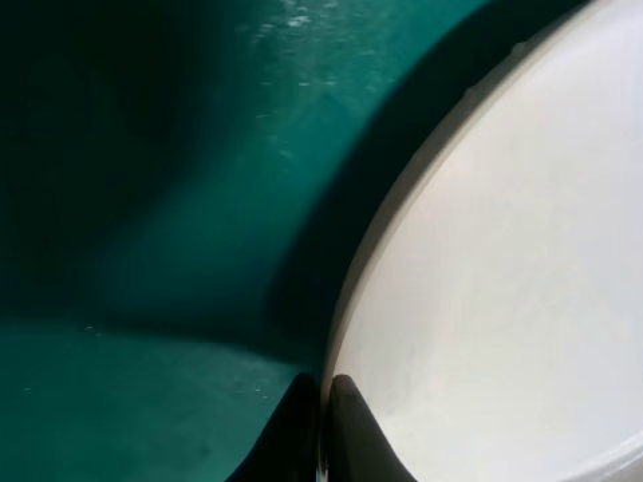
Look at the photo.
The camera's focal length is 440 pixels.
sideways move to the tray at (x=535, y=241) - Right 5 centimeters
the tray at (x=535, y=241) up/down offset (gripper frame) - Up 3 centimeters
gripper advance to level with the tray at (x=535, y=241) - 2 centimeters
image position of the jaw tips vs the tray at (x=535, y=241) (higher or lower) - Lower
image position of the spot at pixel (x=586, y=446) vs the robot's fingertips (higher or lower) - Lower
